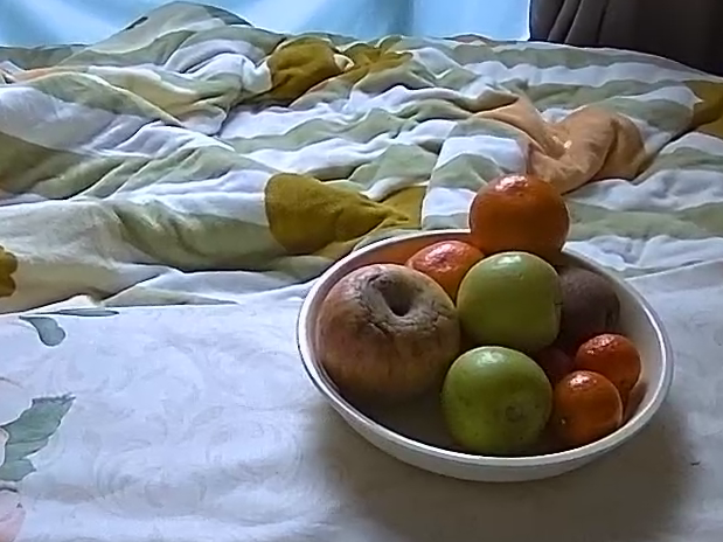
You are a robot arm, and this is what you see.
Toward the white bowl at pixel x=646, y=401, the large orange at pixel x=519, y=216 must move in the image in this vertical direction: down.
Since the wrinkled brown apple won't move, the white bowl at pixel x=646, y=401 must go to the left in the image to meet it.
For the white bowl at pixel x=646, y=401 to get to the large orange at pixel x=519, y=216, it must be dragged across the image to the left.
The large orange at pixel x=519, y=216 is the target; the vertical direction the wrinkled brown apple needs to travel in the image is up.
